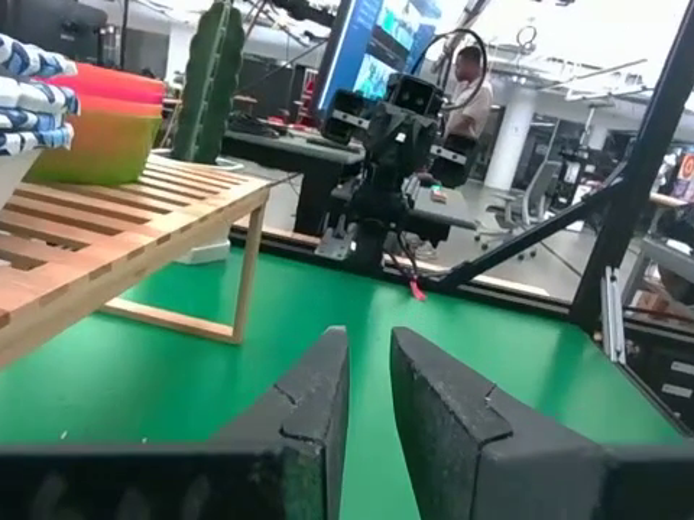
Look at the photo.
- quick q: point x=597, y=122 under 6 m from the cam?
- yes
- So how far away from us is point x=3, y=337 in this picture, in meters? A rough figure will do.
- About 0.13 m from the camera.
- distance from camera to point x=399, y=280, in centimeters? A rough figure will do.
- Point x=399, y=280 sits about 79 cm away.
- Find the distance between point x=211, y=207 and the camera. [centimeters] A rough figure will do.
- The depth is 30 cm.
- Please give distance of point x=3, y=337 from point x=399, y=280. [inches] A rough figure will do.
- About 27 in apart.
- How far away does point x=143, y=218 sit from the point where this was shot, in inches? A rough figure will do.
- It's about 10 in away.
